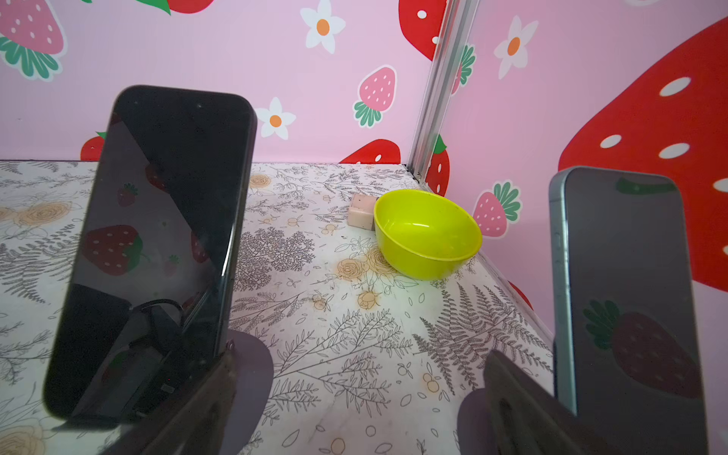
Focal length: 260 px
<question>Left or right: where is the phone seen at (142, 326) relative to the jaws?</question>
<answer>left</answer>
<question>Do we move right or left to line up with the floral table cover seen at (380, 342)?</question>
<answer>right</answer>
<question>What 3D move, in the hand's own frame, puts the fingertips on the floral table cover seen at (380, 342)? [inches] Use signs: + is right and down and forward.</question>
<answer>[0.8, 3.7, 3.4]</answer>
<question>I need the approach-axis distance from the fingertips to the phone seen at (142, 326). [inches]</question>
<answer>0.9</answer>
